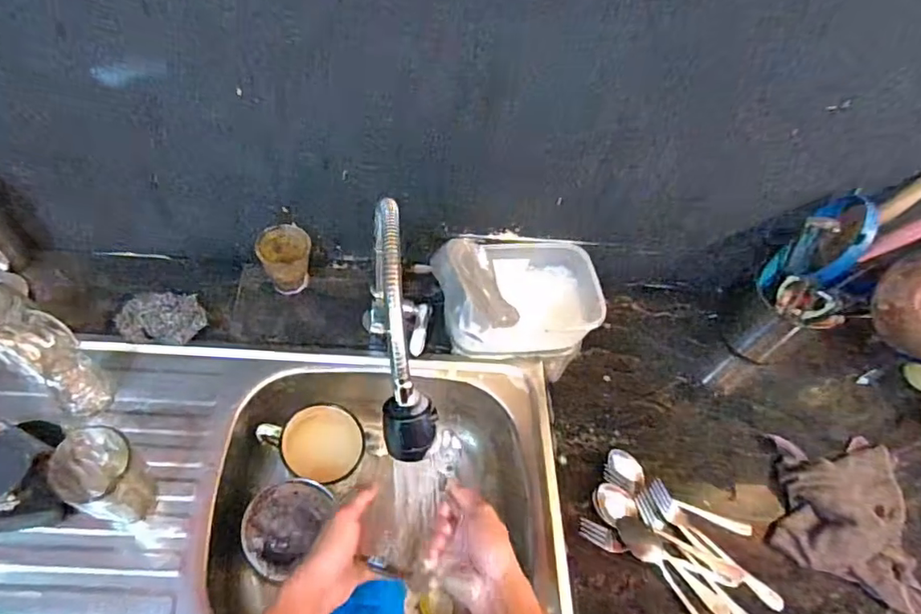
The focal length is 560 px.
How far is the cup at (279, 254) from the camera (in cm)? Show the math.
Edge pixels: (285, 223), (286, 295)
Physical size: about 10.2 cm
Apparent size = sqrt((286 - 285)^2 + (295 - 223)^2) = 72 px
Distance = focal length * physical size / apparent size = 560 * 10.2 / 72 = 79.3 cm
